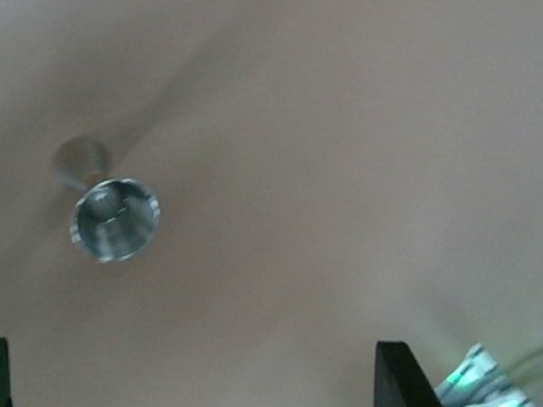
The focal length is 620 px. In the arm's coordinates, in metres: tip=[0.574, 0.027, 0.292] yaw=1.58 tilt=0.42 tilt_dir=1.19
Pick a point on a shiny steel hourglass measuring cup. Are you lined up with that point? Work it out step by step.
Shiny steel hourglass measuring cup: at (112, 209)
Going straight down, the gripper lands at: (55, 113)
Error right in the image ≈ 0.017 m
Error up in the image ≈ -0.036 m
Image right, in the arm's axes = (cos(yaw), sin(yaw)) = (cos(1.58), sin(1.58)) = (-0.009, 1.000)
Image up, in the arm's axes = (-sin(yaw), cos(yaw)) = (-1.000, -0.009)
Move = error right · image right + error up · image up = 0.017 · (-0.009, 1.000) + (-0.036) · (-1.000, -0.009) = (0.036, 0.017) m
New position = tip + move = (0.574, 0.027) + (0.036, 0.017) = (0.610, 0.044) m
Length of the move = √(0.036² + 0.017²) = 0.040 m
Lined up (within 0.02 m)? 0.040 ≥ 0.02, so no
